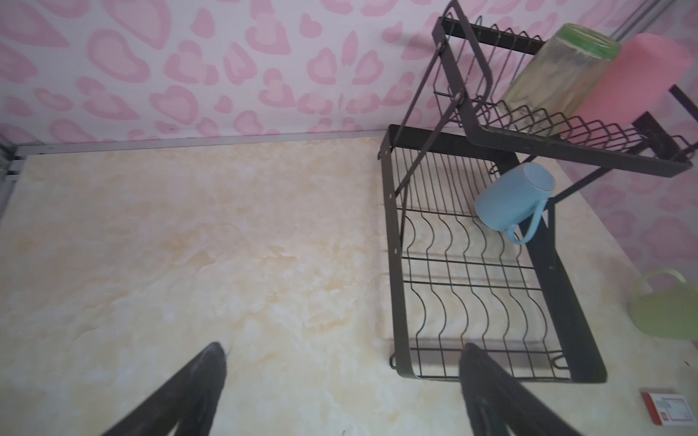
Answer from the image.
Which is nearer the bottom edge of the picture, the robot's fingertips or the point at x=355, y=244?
The robot's fingertips are nearer the bottom of the picture than the point at x=355, y=244.
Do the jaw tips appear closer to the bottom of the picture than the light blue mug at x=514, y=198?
Yes.
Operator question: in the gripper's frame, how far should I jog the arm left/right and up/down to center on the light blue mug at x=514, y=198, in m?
The sideways and vertical offset from the gripper's axis to the light blue mug at x=514, y=198 is 0.29 m to the right and 0.07 m down.
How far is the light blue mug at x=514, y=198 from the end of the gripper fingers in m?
The fingertips are 0.43 m from the light blue mug at x=514, y=198.
